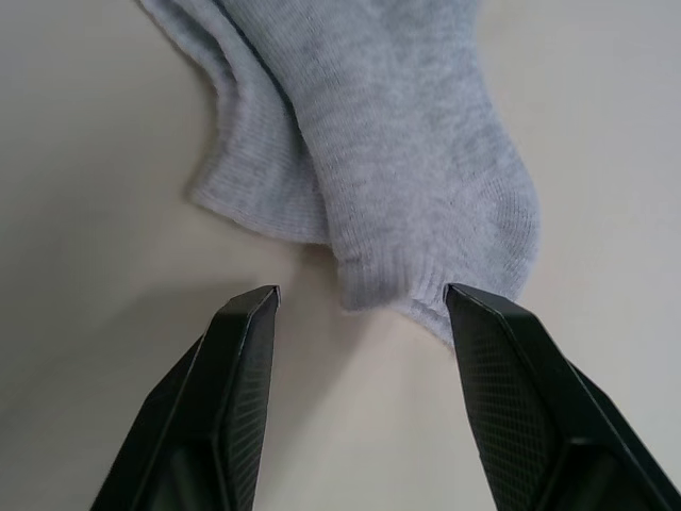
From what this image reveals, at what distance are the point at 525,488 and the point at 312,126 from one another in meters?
0.083

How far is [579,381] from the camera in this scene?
6.1cm

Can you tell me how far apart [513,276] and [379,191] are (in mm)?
66

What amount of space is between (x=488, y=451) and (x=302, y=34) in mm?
94

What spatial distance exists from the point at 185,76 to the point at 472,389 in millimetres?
102

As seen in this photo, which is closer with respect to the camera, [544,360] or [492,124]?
[544,360]

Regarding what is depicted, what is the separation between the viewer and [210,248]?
10.5 cm

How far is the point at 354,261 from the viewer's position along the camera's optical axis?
0.095 meters

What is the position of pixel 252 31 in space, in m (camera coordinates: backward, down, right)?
(-0.093, -0.050, -0.020)

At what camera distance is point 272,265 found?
11.1 centimetres

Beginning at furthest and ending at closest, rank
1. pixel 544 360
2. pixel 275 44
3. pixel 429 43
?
pixel 429 43 → pixel 275 44 → pixel 544 360

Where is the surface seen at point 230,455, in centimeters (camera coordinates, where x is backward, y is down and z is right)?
(-6.0, 3.0, -1.6)

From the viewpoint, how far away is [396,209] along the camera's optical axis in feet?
0.331

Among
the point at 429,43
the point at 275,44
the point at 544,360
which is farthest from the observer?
the point at 429,43

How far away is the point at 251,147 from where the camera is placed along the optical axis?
9.7 cm

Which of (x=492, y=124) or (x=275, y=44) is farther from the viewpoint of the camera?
(x=492, y=124)

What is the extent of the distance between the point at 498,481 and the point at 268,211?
0.073 metres

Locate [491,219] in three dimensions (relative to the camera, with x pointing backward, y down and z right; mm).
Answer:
(-131, -10, 48)

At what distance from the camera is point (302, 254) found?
116 millimetres

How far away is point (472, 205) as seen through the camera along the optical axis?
0.410 feet

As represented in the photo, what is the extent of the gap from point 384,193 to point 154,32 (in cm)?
7.1

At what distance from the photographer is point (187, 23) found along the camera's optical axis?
0.102 m

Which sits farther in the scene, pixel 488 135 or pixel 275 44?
pixel 488 135
